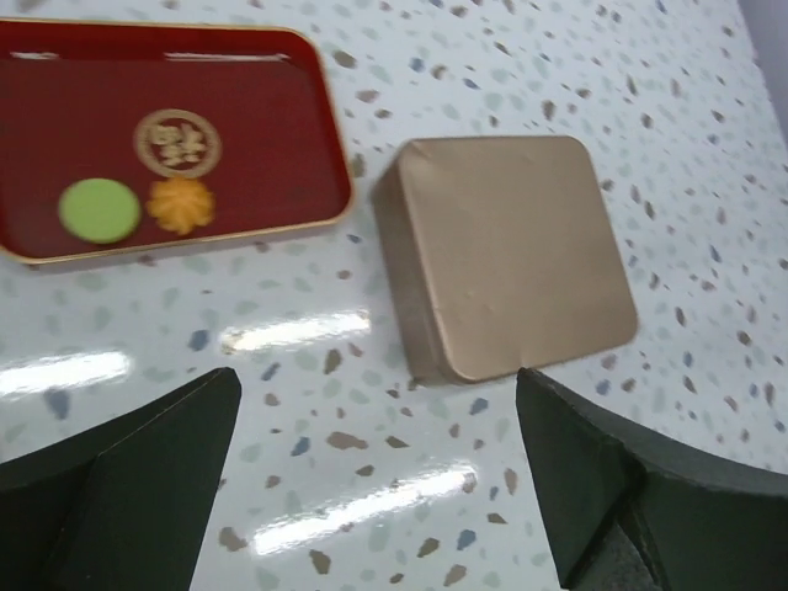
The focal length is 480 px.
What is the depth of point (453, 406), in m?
0.391
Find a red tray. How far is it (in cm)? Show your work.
Pixel: (83, 85)
Edges: (176, 26), (176, 243)
Apparent size = 243 - 26 = 217 px
Actual size ~ 16.3 cm
Distance = focal length * actual size / apparent size = 480 * 16.3 / 217 = 36.1 cm
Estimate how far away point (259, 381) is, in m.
0.341
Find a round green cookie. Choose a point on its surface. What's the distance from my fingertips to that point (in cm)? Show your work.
Where the fingertips would meet: pixel (375, 378), depth ~ 14.8 cm
Round green cookie: pixel (100, 212), depth ~ 31.5 cm
Ahead = object depth - fingertip depth = 31.5 - 14.8 = 16.7 cm
Right of the fingertips ~ -19.1 cm
Down from the fingertips ~ -8.2 cm
Total distance = sqrt(ahead**2 + right**2 + down**2) = sqrt(16.7**2 + (-19.1)**2 + (-8.2)**2) = 26.7 cm
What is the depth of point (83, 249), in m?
0.315
